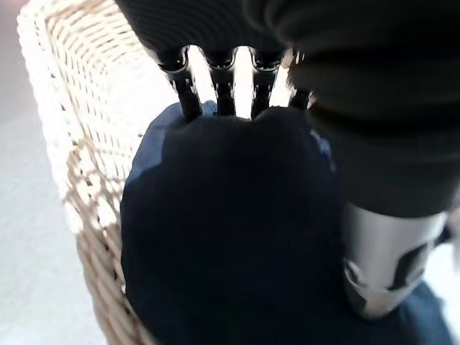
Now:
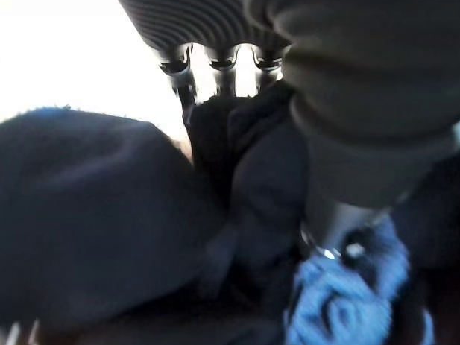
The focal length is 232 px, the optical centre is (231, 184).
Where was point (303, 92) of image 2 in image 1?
on the gripper
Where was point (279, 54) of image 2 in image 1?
on the gripper
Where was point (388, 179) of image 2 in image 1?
on the gripper
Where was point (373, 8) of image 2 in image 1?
on the gripper
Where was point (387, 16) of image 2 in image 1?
on the gripper
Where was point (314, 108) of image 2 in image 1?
on the gripper
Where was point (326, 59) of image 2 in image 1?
on the gripper
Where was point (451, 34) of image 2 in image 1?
on the gripper
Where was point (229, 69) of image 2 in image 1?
on the gripper
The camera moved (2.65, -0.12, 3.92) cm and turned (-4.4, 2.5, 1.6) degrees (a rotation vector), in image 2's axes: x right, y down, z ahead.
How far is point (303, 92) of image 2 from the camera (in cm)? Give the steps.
In image 1: it moves with the camera, so can't triangulate
Depth by eye: about 6.2 cm
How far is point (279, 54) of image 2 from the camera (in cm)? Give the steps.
In image 1: it moves with the camera, so can't triangulate
Depth by eye: about 10.7 cm
